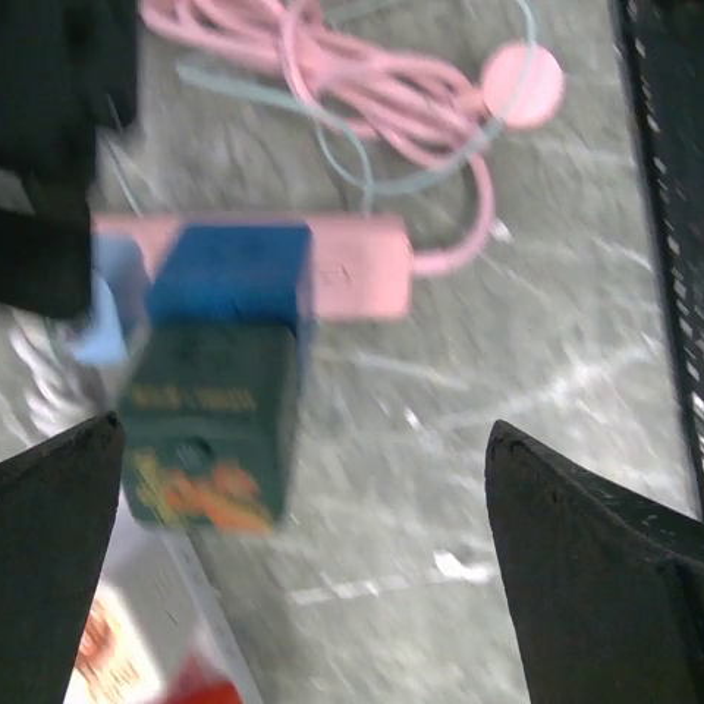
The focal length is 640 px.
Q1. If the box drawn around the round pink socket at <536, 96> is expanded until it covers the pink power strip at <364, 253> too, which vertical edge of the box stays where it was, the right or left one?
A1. Right

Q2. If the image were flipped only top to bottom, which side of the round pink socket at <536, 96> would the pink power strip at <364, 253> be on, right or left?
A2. Left

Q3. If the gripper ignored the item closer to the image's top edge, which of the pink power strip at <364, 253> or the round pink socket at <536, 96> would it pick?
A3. The pink power strip

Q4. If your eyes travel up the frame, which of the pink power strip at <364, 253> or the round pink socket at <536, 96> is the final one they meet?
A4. The round pink socket

